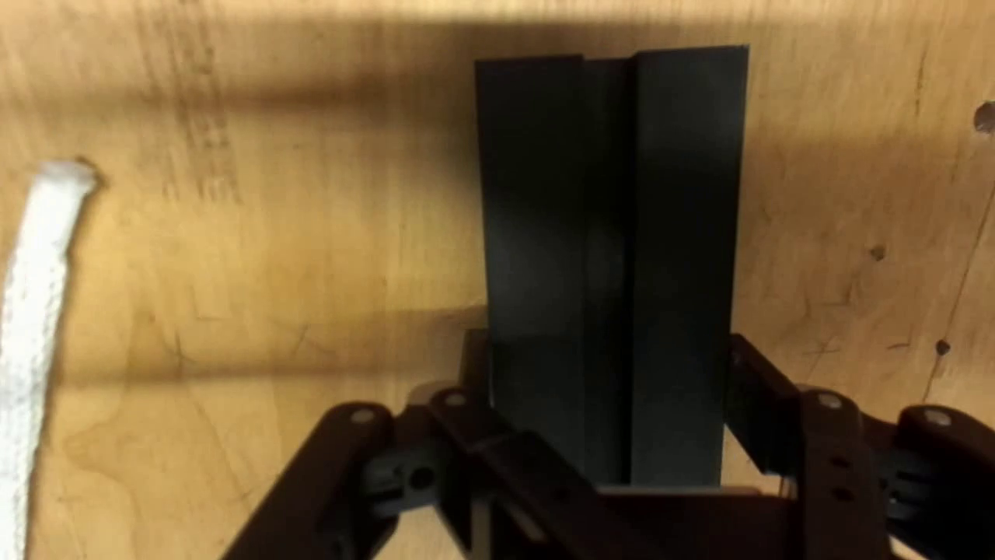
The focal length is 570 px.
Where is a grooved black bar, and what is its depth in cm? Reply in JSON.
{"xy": [689, 80], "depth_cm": 12.6}
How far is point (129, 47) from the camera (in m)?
0.152
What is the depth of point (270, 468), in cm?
19.9
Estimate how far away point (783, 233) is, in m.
0.180
